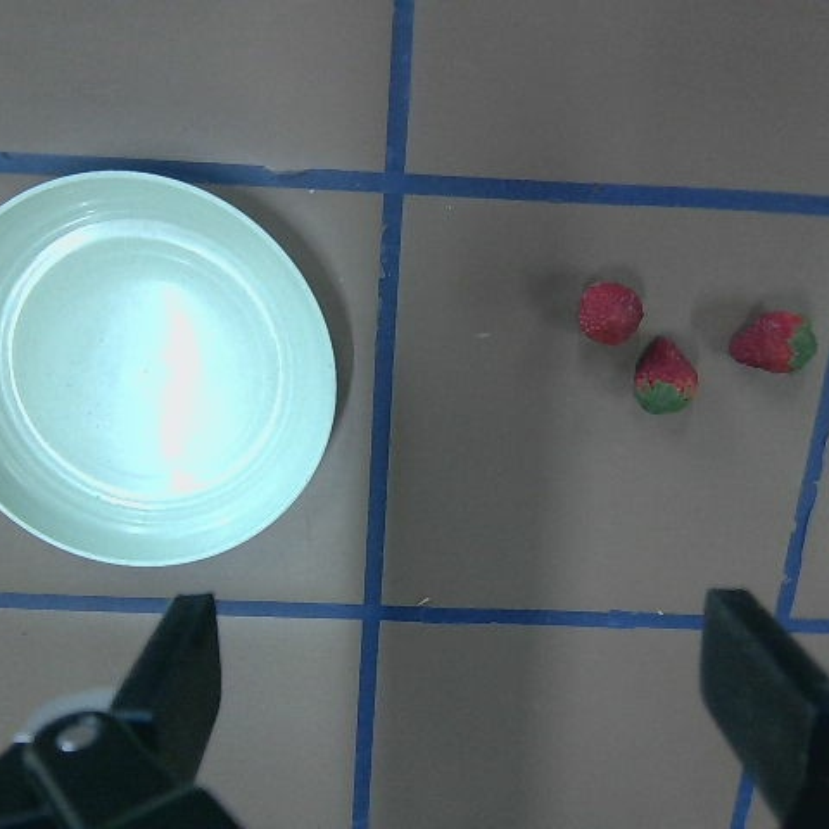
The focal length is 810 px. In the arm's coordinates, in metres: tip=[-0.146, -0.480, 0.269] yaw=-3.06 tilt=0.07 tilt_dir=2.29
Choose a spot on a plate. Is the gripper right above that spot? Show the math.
Plate: at (132, 353)
Where the gripper would land: (412, 353)
Offset right in the picture ≈ -0.141 m
Offset up in the picture ≈ 0.005 m
Picture right, in the arm's axes = (cos(yaw), sin(yaw)) = (cos(-3.06), sin(-3.06)) = (-0.997, -0.082)
Picture up, in the arm's axes = (-sin(yaw), cos(yaw)) = (0.082, -0.997)
Move = offset right × picture right + offset up × picture up = -0.141 × (-0.997, -0.082) + 0.005 × (0.082, -0.997) = (0.141, 0.007) m
Goal = tip + move = (-0.146, -0.480) + (0.141, 0.007) = (-0.005, -0.473) m
Length of the move = √(0.141² + 0.007²) = 0.141 m
Lined up (within 0.02 m)? 0.141 ≥ 0.02, so no
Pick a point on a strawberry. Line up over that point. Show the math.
Strawberry: at (776, 344)
Where the gripper would land: (412, 353)
Offset right in the picture ≈ 0.177 m
Offset up in the picture ≈ 0.006 m
Picture right, in the arm's axes = (cos(yaw), sin(yaw)) = (cos(-3.06), sin(-3.06)) = (-0.997, -0.082)
Picture up, in the arm's axes = (-sin(yaw), cos(yaw)) = (0.082, -0.997)
Move = offset right × picture right + offset up × picture up = 0.177 × (-0.997, -0.082) + 0.006 × (0.082, -0.997) = (-0.176, -0.020) m
Goal = tip + move = (-0.146, -0.480) + (-0.176, -0.020) = (-0.322, -0.500) m
Length of the move = √((-0.176)² + (-0.020)²) = 0.177 m
Already lined up (within 0.02 m)? 0.177 ≥ 0.02, so no
